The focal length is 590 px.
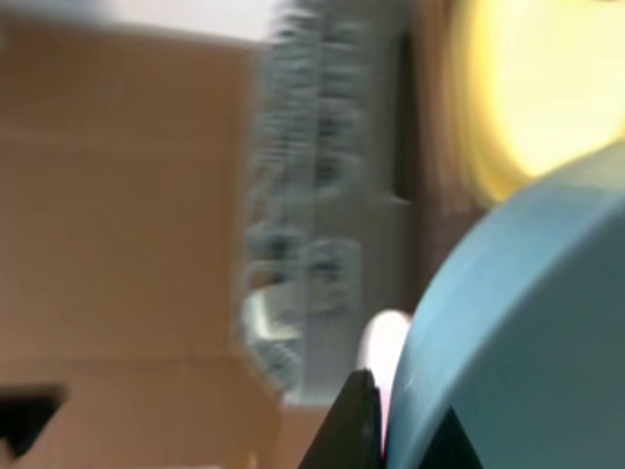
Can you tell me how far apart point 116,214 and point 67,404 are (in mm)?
333

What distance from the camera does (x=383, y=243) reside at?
0.481 metres

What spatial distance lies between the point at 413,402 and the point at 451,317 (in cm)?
1.3

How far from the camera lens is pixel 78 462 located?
1071mm

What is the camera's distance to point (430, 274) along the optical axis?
45.5 centimetres

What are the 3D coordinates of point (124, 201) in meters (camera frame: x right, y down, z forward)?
(-0.332, -0.060, 1.097)

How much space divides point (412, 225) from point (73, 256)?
775 millimetres

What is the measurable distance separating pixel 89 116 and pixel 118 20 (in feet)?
0.618

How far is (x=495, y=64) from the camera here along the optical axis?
1.169 feet

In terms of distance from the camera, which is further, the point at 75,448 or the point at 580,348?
the point at 75,448

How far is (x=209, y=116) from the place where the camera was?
1129mm

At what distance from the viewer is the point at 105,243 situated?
1.089 m

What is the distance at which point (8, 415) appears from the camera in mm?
530

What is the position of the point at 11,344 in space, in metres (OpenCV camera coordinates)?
(-0.497, 0.183, 1.058)

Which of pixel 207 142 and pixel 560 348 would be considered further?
pixel 207 142

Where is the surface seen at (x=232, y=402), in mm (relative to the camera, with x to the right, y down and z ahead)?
(-141, 308, 1122)

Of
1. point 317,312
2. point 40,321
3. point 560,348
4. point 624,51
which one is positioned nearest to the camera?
point 560,348

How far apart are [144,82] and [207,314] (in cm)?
44.2

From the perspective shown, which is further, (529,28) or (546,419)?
(529,28)

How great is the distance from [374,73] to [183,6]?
25.67 inches

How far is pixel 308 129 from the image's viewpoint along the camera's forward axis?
485mm

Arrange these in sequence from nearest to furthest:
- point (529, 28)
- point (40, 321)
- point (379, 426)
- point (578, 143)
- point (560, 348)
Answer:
point (379, 426), point (560, 348), point (578, 143), point (529, 28), point (40, 321)

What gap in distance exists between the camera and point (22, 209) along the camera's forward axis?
1.069m
